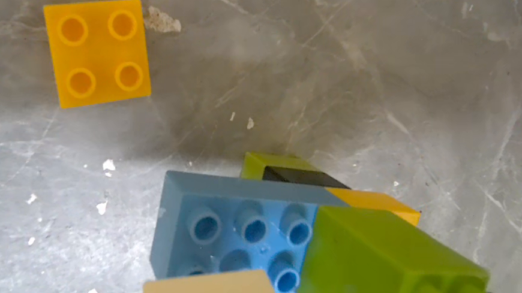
**Rotate this image 180 degrees: would the long blue brick @ (230, 224) then appear lower than the lime green brick @ (386, 284)?**
yes

**If the lime green brick @ (386, 284) is handed over to where the long blue brick @ (230, 224) sits, which way does it travel in the image, right or left?**
left

**Turn this picture through a full turn: is the lime green brick @ (386, 284) then on the right or left of it?**
right

**If the picture were mirrored horizontally, on which side of the yellow lego brick @ (98, 44) would the long blue brick @ (230, 224) show up, left or right?**
left

**Suppose a toy car drives from the yellow lego brick @ (98, 44) straight to the photo's right side. Does it have to cross the middle of the photo?**
yes

